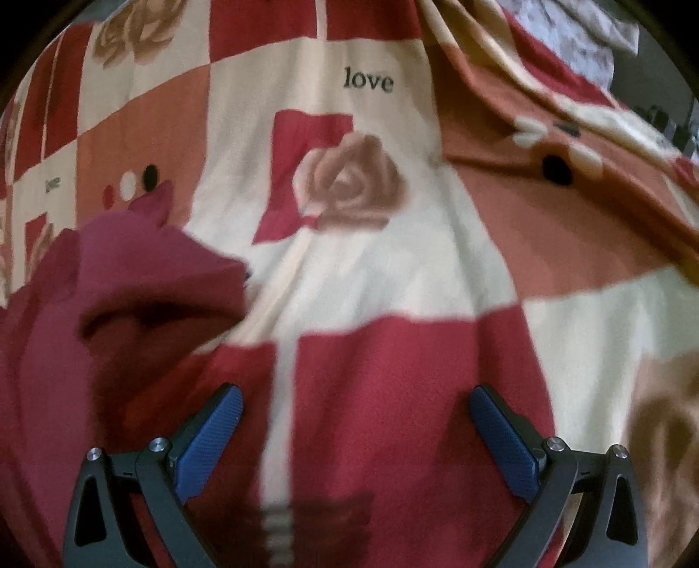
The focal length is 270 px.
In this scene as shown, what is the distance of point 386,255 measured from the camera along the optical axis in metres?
0.16

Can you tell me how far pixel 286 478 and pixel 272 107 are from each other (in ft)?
0.96

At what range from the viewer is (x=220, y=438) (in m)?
0.08

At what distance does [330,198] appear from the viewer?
0.685 ft

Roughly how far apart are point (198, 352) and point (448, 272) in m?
0.14

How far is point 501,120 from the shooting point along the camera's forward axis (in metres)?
0.18

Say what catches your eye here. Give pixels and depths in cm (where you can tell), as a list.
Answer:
- blanket (371, 271): 15.3 cm
- garment (109, 315)

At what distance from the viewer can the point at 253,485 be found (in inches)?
3.23

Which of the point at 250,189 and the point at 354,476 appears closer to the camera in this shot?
the point at 354,476

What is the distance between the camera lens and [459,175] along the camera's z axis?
0.674ft

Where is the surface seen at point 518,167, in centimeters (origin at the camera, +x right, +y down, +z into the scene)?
(14.1, -11.9, 17.4)

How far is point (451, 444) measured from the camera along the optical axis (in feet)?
0.29

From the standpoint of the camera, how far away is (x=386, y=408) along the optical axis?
9.8 cm

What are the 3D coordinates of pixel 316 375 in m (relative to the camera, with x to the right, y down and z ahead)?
(-0.015, 0.028, 0.111)

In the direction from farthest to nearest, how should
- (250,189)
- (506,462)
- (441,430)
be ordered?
(250,189)
(441,430)
(506,462)

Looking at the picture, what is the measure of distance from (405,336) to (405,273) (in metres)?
0.04

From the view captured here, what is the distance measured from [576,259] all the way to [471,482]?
5.68 inches

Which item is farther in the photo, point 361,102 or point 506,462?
point 361,102
